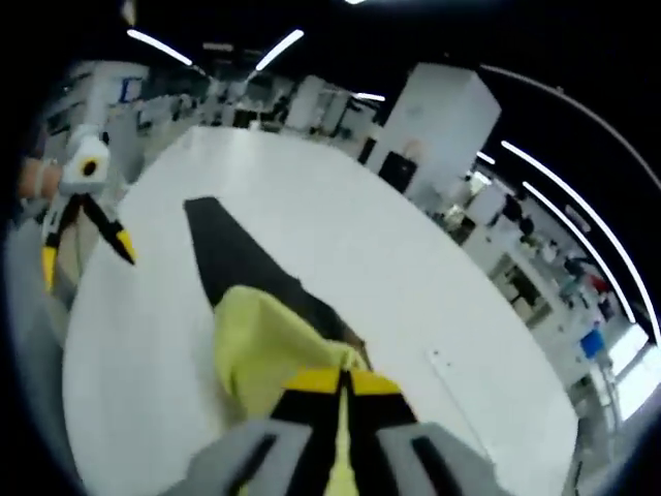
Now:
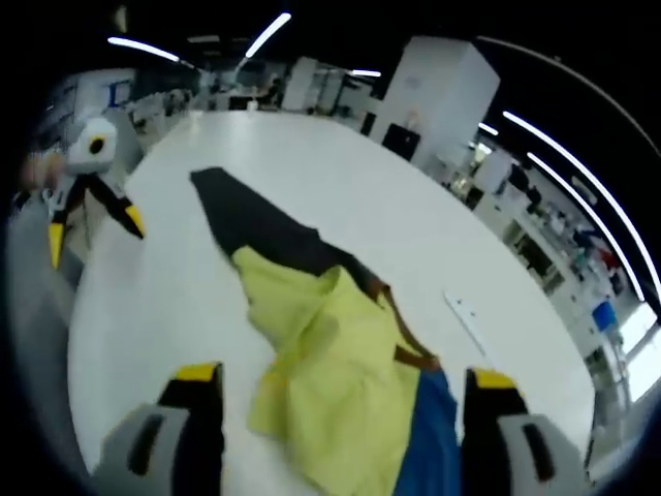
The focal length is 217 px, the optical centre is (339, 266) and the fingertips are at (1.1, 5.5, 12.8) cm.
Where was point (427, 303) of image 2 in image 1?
[402, 357]
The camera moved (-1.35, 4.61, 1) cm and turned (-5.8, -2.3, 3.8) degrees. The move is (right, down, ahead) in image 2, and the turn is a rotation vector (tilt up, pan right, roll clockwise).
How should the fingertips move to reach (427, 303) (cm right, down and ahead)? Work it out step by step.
Match in image 1: (402, 357)
Lens distortion: too large to triangulate
Estimated depth ≈ 32.1 cm
Right of the camera ≈ 13.8 cm
Down from the camera ≈ 5.8 cm
From the fingertips = (right, down, depth) − fingertips = (13.8, 5.8, 32.1) − (1.1, 5.5, 12.8) = (12.7, 0.3, 19.3) cm
Would the fingertips close on that exact spot? no
